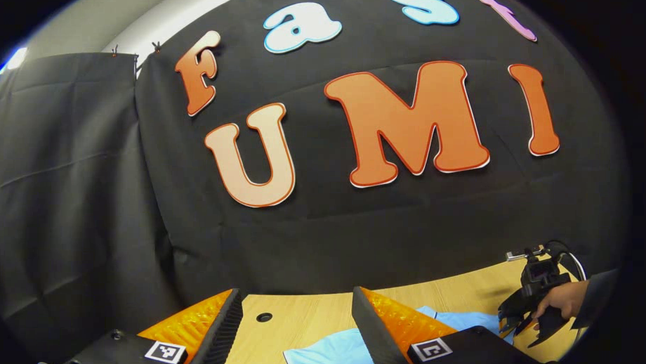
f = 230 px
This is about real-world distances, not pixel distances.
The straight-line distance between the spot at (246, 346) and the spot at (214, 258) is 39 centimeters.
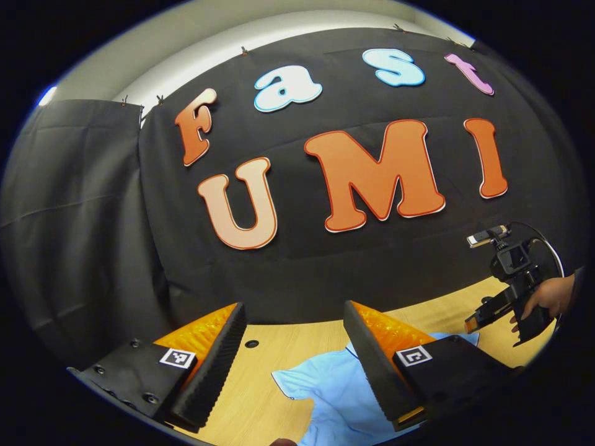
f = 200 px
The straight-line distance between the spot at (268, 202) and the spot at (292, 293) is 35 centimeters.
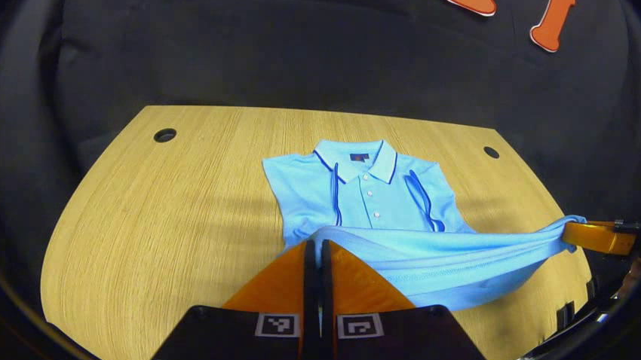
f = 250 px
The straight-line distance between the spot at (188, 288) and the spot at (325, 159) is 35 centimeters.
